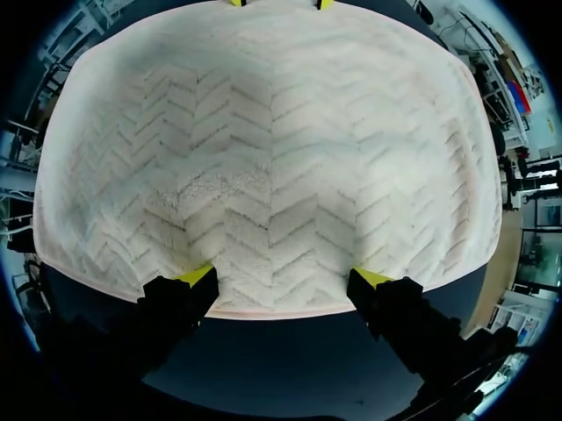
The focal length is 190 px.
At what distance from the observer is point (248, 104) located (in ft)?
0.346

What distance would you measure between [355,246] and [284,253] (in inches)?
1.76

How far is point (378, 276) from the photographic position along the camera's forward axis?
8.5 centimetres

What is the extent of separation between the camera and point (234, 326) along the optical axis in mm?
104

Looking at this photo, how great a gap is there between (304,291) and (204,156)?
10.4cm

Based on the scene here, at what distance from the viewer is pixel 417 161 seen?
11.3 centimetres

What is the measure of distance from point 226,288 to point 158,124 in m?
0.124

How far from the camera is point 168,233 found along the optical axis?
0.100 m

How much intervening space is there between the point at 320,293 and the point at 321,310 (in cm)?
1.3

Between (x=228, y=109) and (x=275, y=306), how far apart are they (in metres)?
0.130

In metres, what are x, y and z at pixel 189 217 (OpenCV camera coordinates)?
(-0.058, 0.006, 0.102)

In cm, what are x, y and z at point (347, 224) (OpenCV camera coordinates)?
(3.8, 1.0, 10.8)

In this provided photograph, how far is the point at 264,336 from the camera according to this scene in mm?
105

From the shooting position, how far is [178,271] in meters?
0.100

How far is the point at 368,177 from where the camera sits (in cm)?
10.9

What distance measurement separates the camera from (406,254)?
0.111 meters

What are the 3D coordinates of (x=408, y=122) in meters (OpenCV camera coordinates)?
(0.100, -0.069, 0.114)

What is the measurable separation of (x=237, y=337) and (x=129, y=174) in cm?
14.2
